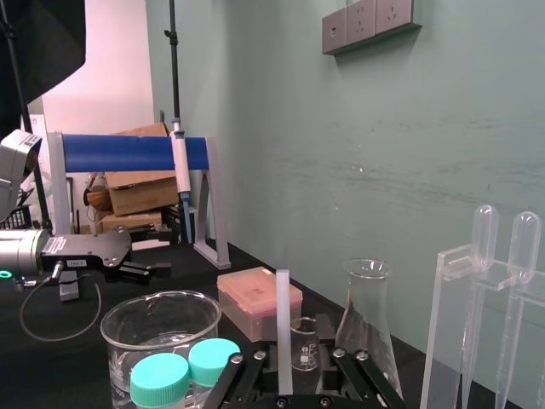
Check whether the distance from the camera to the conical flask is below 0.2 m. no
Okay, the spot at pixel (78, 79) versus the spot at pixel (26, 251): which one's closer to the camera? the spot at pixel (26, 251)
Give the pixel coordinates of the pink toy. no pink toy visible
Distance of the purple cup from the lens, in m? not found
